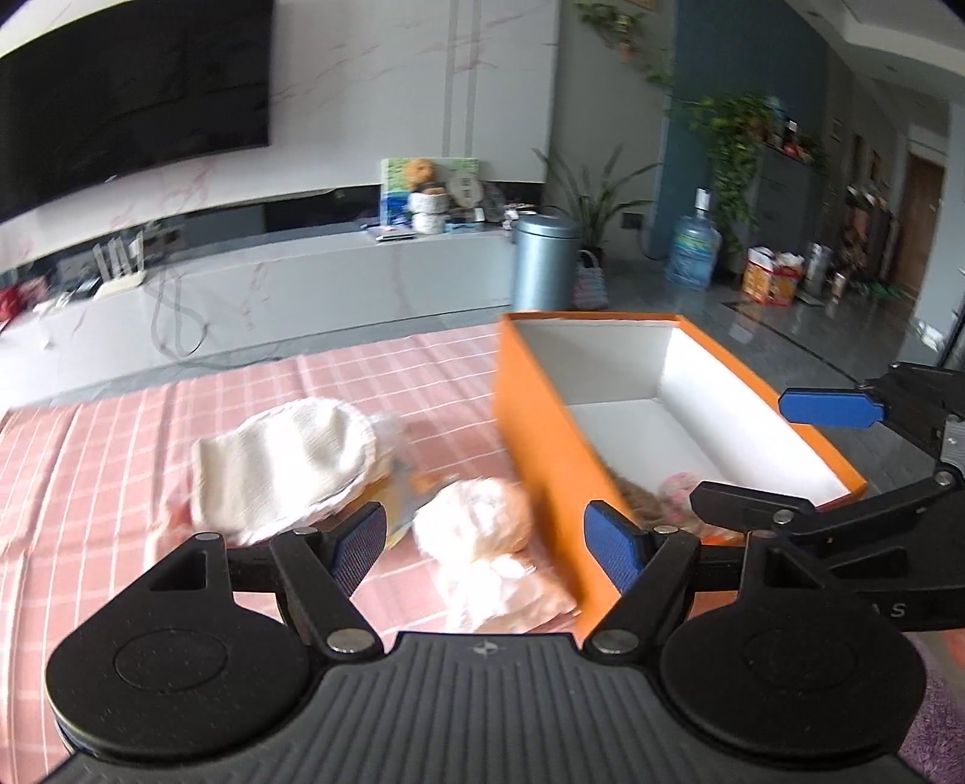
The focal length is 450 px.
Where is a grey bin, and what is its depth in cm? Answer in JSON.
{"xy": [547, 240], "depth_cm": 149.5}
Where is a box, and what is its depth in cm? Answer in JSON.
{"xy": [641, 393], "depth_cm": 50.2}
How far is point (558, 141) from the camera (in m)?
1.775
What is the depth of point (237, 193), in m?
1.312
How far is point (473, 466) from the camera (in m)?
0.398
